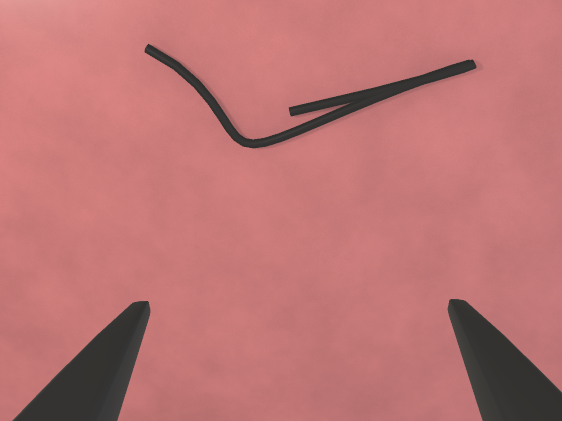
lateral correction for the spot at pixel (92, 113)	left
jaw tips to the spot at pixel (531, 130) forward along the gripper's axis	22.9 cm
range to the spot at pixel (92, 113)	36.1 cm
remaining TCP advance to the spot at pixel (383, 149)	23.2 cm
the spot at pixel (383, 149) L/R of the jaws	right
